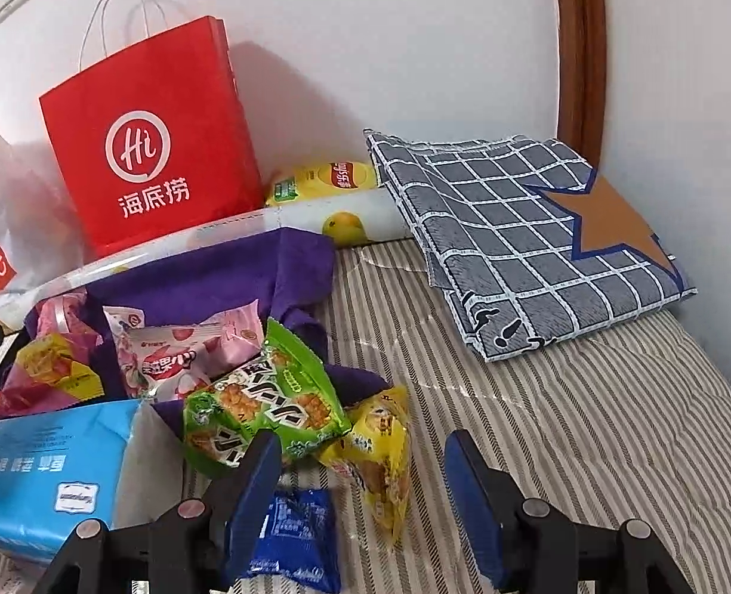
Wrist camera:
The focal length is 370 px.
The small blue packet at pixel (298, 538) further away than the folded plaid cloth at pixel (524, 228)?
no
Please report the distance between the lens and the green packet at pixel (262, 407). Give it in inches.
5.6 inches
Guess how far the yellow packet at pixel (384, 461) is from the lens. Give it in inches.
5.1 inches
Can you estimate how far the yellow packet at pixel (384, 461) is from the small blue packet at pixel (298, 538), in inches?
2.3 inches
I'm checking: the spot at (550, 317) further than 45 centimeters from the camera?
no
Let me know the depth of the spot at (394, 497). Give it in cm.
13.1 centimeters
